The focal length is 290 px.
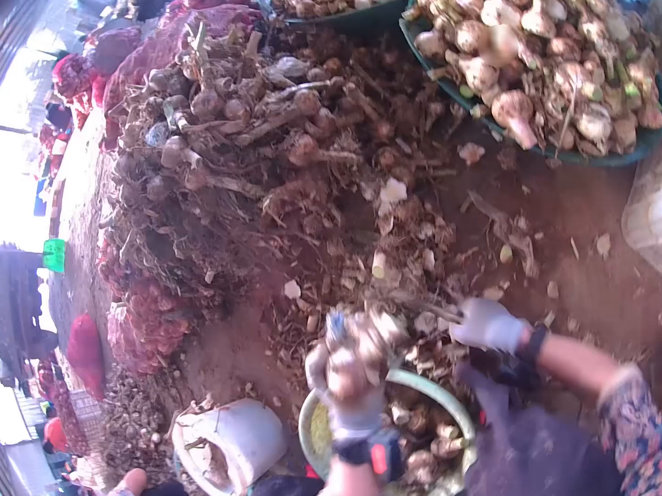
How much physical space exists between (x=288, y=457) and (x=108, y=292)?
5.040 feet

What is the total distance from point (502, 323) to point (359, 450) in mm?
259

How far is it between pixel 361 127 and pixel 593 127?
429 mm

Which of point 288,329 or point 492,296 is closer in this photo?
point 492,296

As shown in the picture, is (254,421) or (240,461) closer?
(240,461)

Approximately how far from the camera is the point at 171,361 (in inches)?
34.04

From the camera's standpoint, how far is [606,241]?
13.85 inches

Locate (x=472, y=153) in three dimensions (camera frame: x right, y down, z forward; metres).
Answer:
(0.268, -0.188, 0.478)

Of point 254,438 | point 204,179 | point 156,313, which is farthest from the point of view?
point 156,313

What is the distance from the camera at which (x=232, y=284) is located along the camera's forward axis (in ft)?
2.348

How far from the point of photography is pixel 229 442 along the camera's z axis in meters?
0.500

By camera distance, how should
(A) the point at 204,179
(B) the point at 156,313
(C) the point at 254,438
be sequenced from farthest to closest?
(B) the point at 156,313 → (C) the point at 254,438 → (A) the point at 204,179

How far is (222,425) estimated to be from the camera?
0.528 meters

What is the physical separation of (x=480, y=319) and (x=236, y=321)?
0.622m

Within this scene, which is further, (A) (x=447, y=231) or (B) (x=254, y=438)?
(B) (x=254, y=438)

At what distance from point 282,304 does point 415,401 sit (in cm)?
37.7

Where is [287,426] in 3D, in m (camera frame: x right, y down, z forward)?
(-0.128, 0.471, 0.643)

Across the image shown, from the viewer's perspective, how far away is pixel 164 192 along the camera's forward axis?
449 millimetres

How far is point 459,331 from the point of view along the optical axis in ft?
1.237

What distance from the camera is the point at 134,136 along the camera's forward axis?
0.418 m

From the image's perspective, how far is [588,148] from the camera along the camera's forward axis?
0.837 feet

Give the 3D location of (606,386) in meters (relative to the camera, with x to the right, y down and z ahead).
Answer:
(0.326, 0.162, 0.184)

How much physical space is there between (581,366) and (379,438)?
0.878 ft
